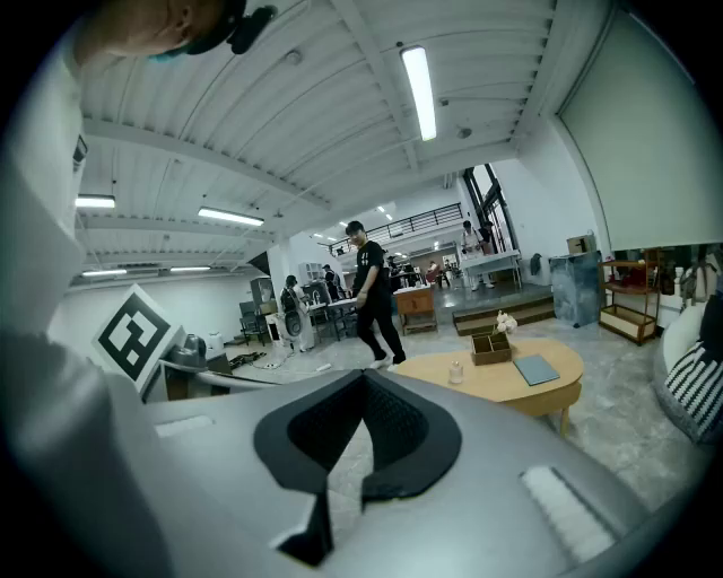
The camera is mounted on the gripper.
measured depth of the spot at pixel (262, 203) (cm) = 257.8
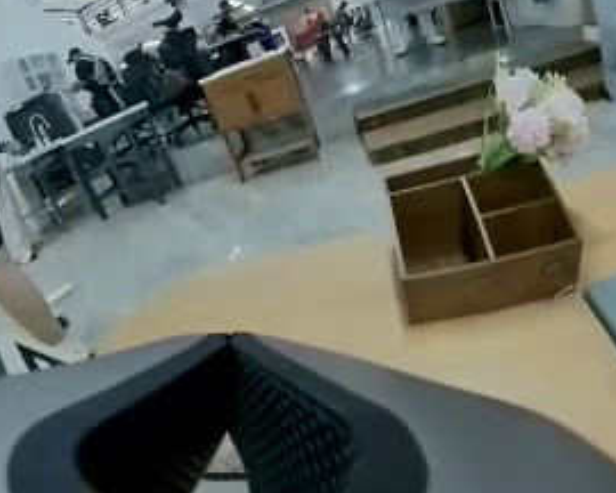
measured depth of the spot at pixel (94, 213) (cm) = 270.0
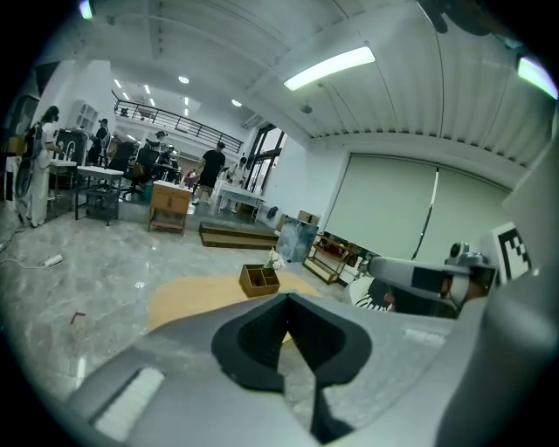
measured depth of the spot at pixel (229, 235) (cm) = 227.9
